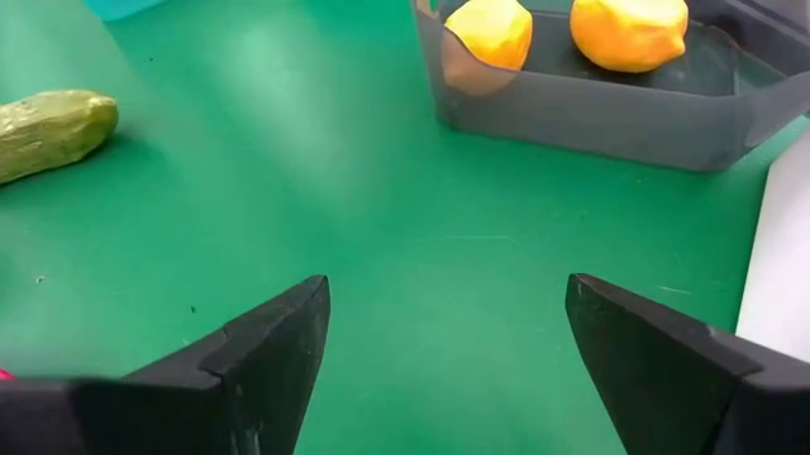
<question>Determine the axial distance between the fingertips and the grey translucent tub @ 685,115.</question>
<answer>Approx. 11.6 centimetres</answer>
<question>Estimate the sideways and vertical offset of the grey translucent tub @ 685,115 from the gripper's line of sight.</question>
<answer>Right by 12.9 centimetres; up by 3.7 centimetres</answer>
